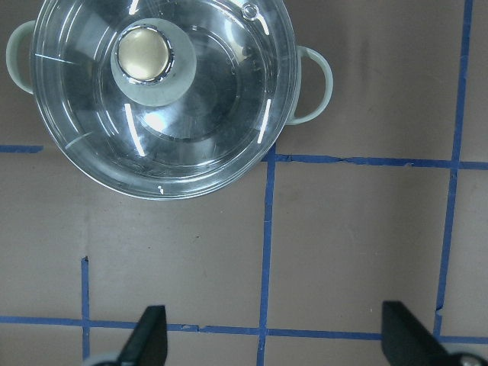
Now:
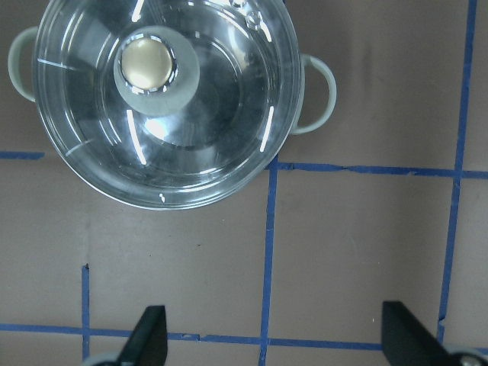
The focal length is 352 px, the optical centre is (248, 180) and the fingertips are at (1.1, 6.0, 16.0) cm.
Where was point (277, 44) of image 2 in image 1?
[274, 36]
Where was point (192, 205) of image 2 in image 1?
[190, 195]
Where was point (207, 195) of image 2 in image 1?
[205, 185]
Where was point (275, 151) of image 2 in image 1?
[272, 141]
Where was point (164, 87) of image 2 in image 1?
[160, 77]
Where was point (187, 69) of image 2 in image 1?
[183, 60]
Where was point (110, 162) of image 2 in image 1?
[108, 153]
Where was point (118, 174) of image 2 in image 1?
[116, 166]
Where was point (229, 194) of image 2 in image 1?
[226, 184]
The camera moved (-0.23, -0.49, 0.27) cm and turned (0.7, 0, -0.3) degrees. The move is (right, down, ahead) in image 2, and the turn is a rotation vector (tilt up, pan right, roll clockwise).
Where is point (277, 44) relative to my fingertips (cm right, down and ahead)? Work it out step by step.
Match in image 1: (274, 36)
Lens distortion: small
Corrected for the turn = (274, 36) rotated by (-0.7, 0, 0.3) degrees = (275, 41)
Shift in y = 41 - 44 = -3 px, too small to triangulate
Depth by eye ~ 32.5 cm
Right of the camera = (x - centre x) * depth / focal length = (277 - 248) * 32.5 / 352 = 2.7 cm
Down from the camera = (y - centre y) * depth / focal length = (44 - 180) * 32.5 / 352 = -12.6 cm
From the fingertips = (right, down, depth) - fingertips = (2.7, -12.6, 32.5) - (1.1, 6.0, 16.0) = (1.6, -18.6, 16.5) cm
Is that point where the fingertips would close? no
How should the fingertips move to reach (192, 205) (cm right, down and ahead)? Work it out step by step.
Match in image 1: (190, 195)
Lens distortion: small
Corrected for the turn = (190, 195) rotated by (-0.7, 0, 0.3) degrees = (190, 199)
Shift in y = 199 - 205 = -6 px, too small to triangulate
Depth by eye ~ 34.0 cm
Right of the camera = (x - centre x) * depth / focal length = (192 - 248) * 34.0 / 352 = -5.4 cm
Down from the camera = (y - centre y) * depth / focal length = (205 - 180) * 34.0 / 352 = 2.4 cm
From the fingertips = (right, down, depth) - fingertips = (-5.4, 2.4, 34.0) - (1.1, 6.0, 16.0) = (-6.5, -3.6, 18.0) cm
Is that point where the fingertips would close? no
